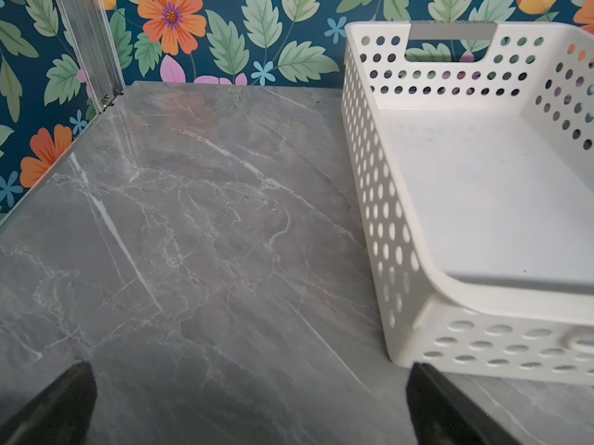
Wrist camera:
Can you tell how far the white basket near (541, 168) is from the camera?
28.2 cm

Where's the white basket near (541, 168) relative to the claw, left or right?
right

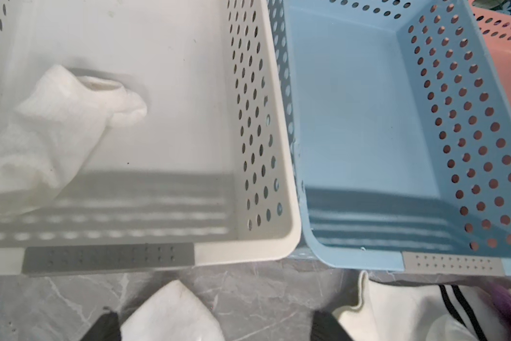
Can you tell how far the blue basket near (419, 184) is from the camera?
33.0 cm

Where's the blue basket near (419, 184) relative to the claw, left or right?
right

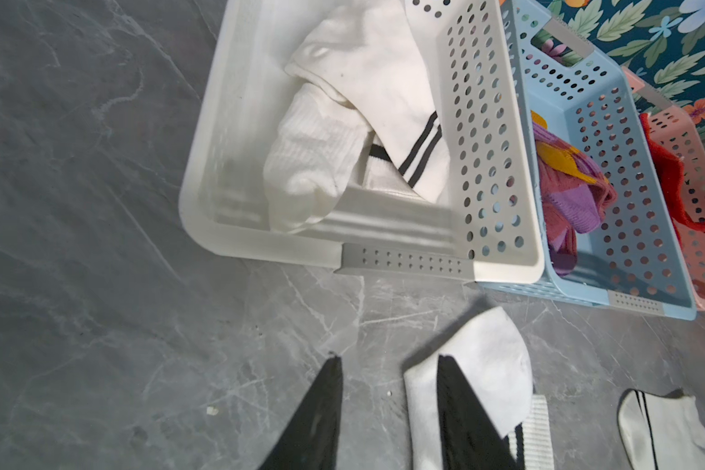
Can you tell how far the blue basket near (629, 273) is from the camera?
33.8 cm

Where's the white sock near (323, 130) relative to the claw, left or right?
left

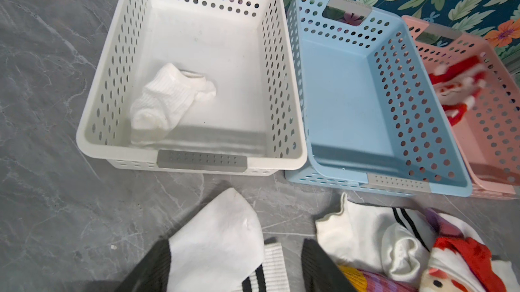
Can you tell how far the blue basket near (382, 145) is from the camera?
35.5 cm

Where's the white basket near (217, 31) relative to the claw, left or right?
left

